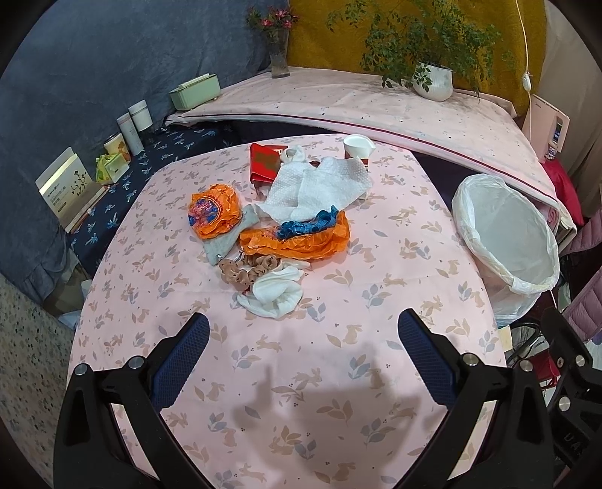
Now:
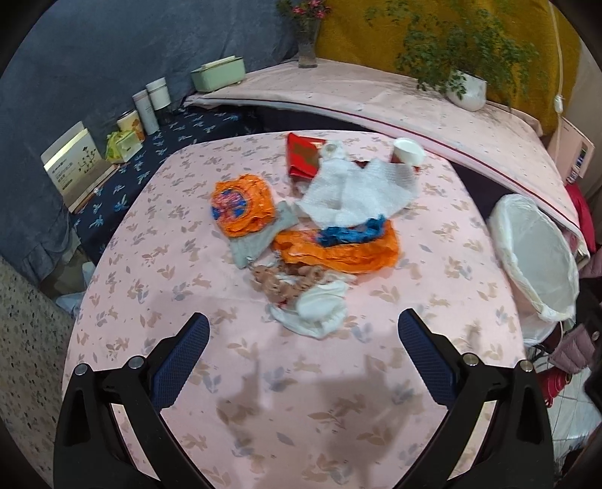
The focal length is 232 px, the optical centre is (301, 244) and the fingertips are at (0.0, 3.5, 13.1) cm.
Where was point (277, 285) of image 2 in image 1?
[236, 273]
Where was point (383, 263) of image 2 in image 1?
[332, 249]
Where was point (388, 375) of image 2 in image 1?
[344, 351]
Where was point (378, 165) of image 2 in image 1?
[331, 163]
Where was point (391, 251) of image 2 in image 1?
[339, 237]
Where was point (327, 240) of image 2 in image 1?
[284, 234]
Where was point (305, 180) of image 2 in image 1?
[267, 184]
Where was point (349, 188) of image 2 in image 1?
[304, 186]
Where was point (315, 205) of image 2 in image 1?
[275, 205]
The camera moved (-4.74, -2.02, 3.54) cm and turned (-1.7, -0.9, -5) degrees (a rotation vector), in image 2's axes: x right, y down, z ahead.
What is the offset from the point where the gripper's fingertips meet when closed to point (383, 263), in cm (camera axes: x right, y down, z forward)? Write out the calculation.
Match in image 1: (332, 249)
Lens distortion: small
Corrected for the turn = (332, 249) rotated by (1.7, 0.9, 5) degrees = (335, 245)
Shift in x = 335 − 383 = -48 px
Pixels from centre = 335 − 301 = 34 px
Depth = (focal length × move right − pixels from centre × move ahead) ÷ shift = (232 × (-4.74) − 34 × 3.54) ÷ (-48) = (-1099.68 − 120.36) ÷ (-48) = -1220.04 ÷ (-48) = 25.4 cm
Right of the camera ≈ 9.4 cm
Down from the camera ≈ 2.3 cm
From the fingertips = (right, down, depth) − fingertips = (9.4, 2.3, 25.4) − (0.0, 3.5, 13.1) = (9.4, -1.2, 12.3) cm
Would the fingertips close on that exact spot? no
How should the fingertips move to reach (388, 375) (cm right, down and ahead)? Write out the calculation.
Match in image 1: (344, 351)
Lens distortion: too large to triangulate
Depth ≈ 19.0 cm
Right of the camera ≈ 8.6 cm
Down from the camera ≈ 13.0 cm
From the fingertips = (right, down, depth) − fingertips = (8.6, 13.0, 19.0) − (0.0, 3.5, 13.1) = (8.6, 9.5, 5.9) cm
Would the fingertips close on that exact spot? no
